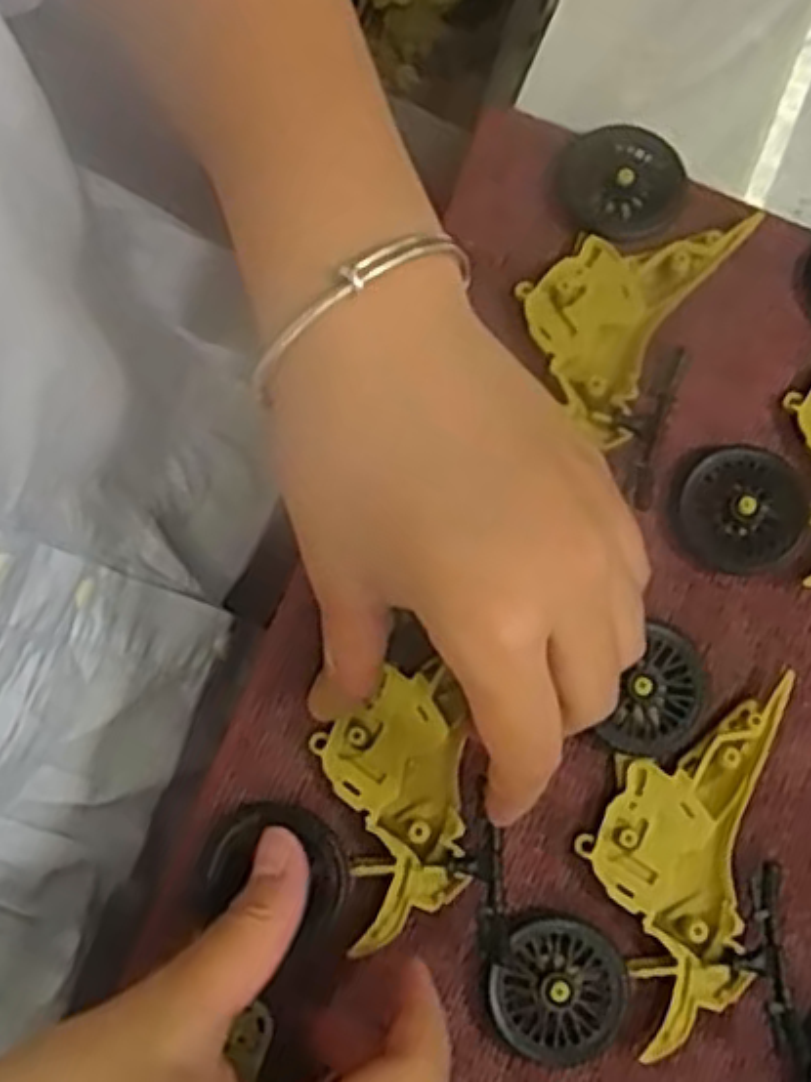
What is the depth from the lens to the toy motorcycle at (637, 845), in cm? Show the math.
Edges: (791, 669), (520, 1056)
Actual size across the line of sight ~ 12.9 cm
Apparent size = sqrt((791 - 520)**2 + (1056 - 669)**2) = 472 px
Focal length ~ 1110 px
Distance from the camera = focal length * actual size / apparent size = 1110 * 12.9 / 472 = 30.3 cm
